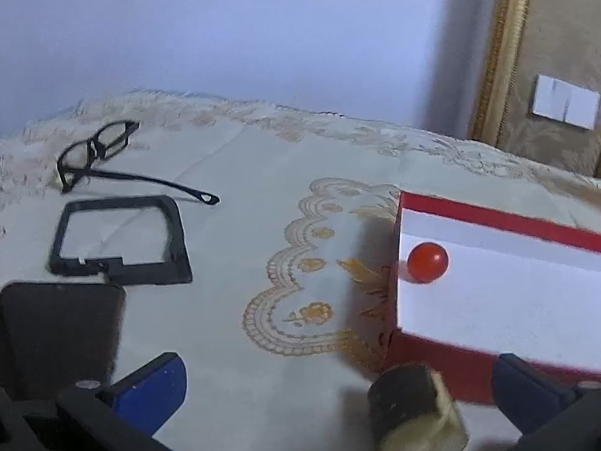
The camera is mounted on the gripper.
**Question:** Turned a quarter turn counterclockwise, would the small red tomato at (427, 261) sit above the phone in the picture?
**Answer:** Yes

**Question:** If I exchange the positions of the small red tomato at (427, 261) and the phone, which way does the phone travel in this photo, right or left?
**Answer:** Right

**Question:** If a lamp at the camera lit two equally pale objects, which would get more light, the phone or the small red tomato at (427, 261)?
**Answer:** The phone

